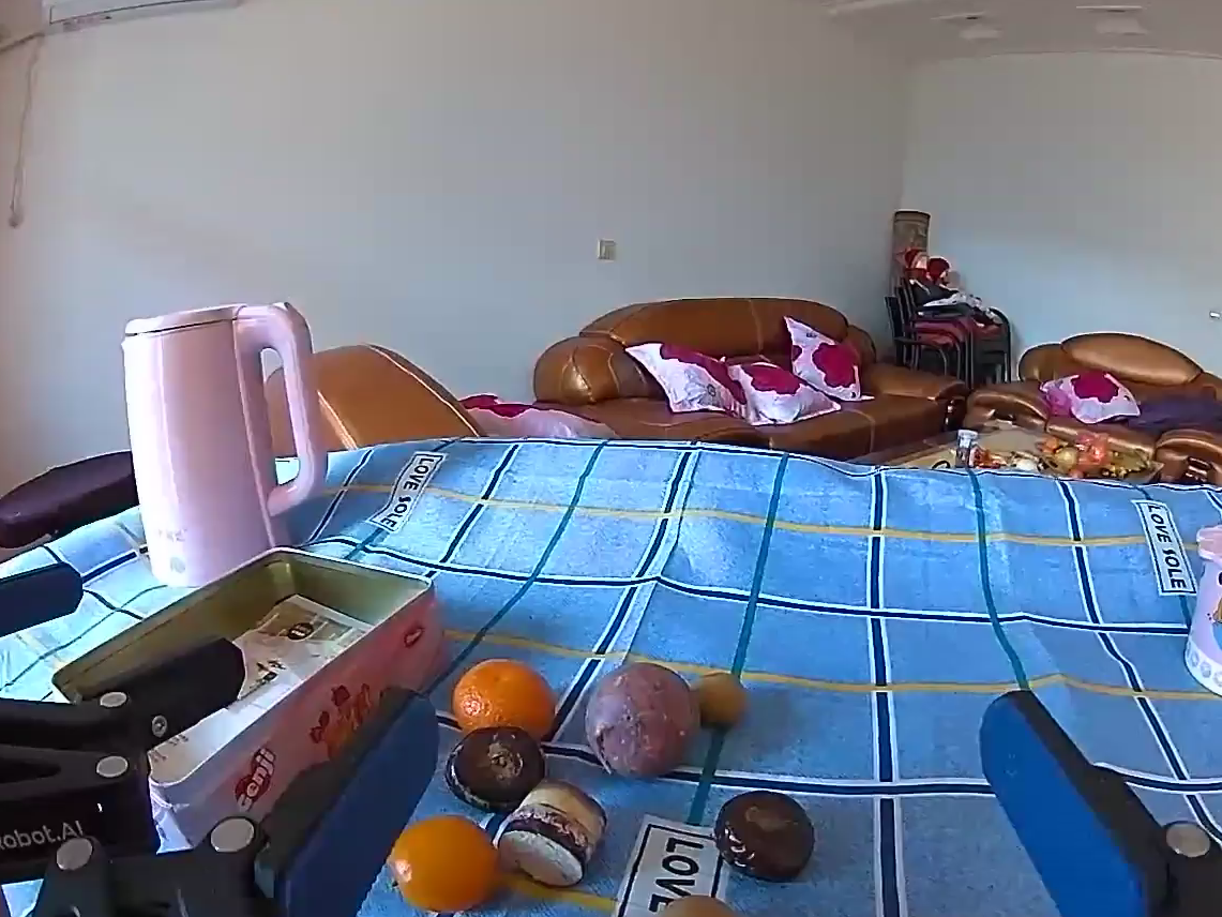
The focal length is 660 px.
How much is the width of the purple round fruit?
Answer: 45 millimeters
Straight-line distance, the purple round fruit at pixel [643, 711] to the pink electric kettle at pixel [214, 498]?
Answer: 401 millimeters
